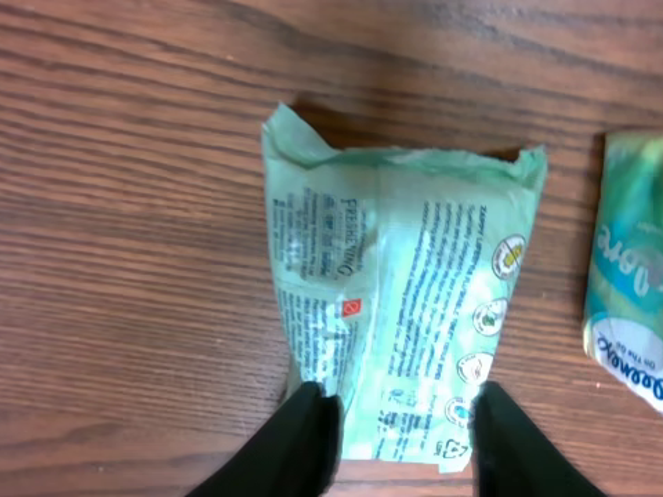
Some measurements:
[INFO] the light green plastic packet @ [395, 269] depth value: 12 centimeters
